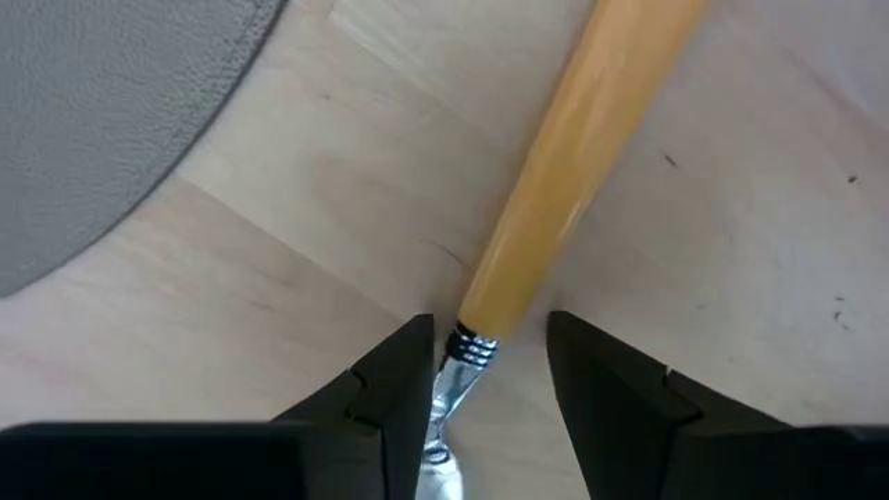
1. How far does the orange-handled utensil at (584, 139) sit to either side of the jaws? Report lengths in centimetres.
Estimate: 1.5cm to the right.
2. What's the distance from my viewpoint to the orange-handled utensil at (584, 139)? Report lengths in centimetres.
Estimated at 8.3cm.
